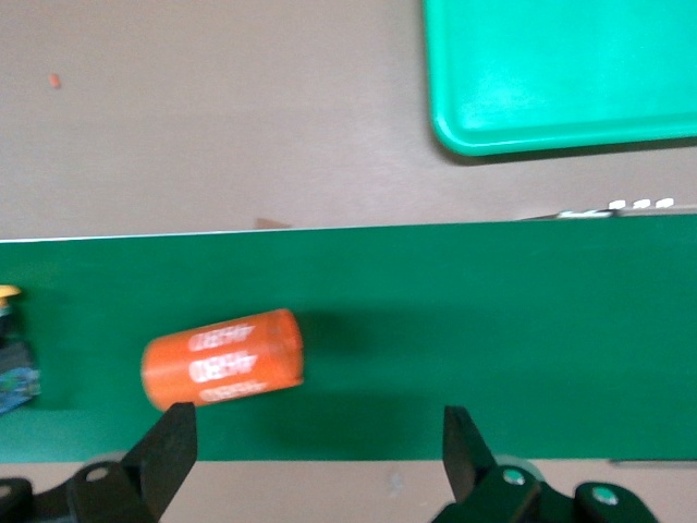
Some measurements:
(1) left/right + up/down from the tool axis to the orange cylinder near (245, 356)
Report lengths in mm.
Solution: 44mm to the left, 5mm up
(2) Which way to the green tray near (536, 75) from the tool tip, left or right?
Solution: Right
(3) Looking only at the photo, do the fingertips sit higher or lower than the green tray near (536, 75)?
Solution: Lower
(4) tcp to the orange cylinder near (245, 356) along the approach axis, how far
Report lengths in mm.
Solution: 57mm
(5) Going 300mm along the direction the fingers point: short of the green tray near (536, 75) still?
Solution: No
